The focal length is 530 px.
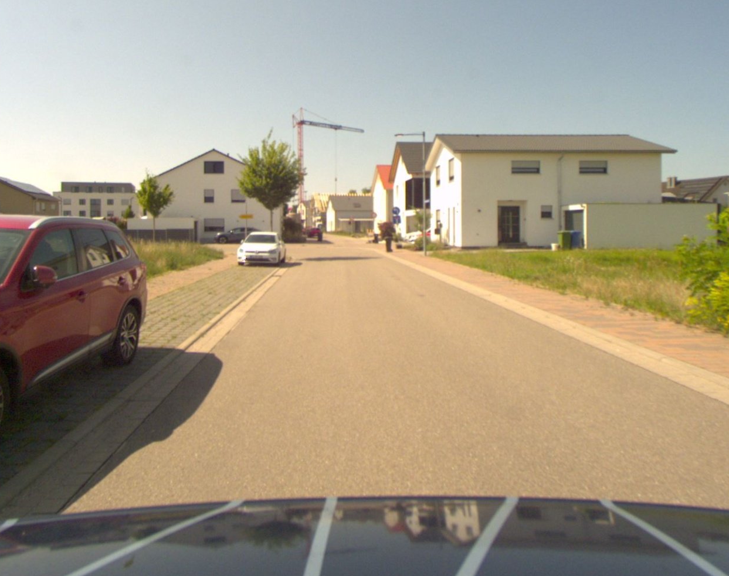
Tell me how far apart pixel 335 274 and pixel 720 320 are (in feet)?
43.4

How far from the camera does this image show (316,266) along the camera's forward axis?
23.7m

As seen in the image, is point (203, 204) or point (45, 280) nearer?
point (45, 280)

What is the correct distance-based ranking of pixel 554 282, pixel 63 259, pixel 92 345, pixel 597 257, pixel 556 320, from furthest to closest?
pixel 597 257 → pixel 554 282 → pixel 556 320 → pixel 92 345 → pixel 63 259

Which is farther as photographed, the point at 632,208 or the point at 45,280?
the point at 632,208

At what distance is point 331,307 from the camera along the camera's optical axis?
11319mm

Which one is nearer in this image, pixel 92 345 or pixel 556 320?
pixel 92 345

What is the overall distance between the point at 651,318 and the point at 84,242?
347 inches

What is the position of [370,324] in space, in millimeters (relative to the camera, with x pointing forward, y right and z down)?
(9401, 89, 613)

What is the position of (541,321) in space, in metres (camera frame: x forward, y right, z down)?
(9.30, 2.95, 0.53)

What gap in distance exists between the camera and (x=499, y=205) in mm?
32046

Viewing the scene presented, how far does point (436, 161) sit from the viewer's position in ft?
124

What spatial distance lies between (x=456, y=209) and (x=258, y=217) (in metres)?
25.3

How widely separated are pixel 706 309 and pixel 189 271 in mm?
16559

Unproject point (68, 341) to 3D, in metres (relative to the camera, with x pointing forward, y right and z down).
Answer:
(4.58, -2.58, 0.46)

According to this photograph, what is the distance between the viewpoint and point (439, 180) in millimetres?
37726

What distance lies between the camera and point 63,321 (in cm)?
443

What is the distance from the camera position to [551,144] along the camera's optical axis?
106 ft

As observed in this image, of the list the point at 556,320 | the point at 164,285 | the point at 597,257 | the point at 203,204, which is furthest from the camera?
the point at 203,204

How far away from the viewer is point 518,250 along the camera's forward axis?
97.8 ft

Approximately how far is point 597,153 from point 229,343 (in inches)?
1130

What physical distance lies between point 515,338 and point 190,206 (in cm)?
4766

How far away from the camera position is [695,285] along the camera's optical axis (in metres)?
8.29
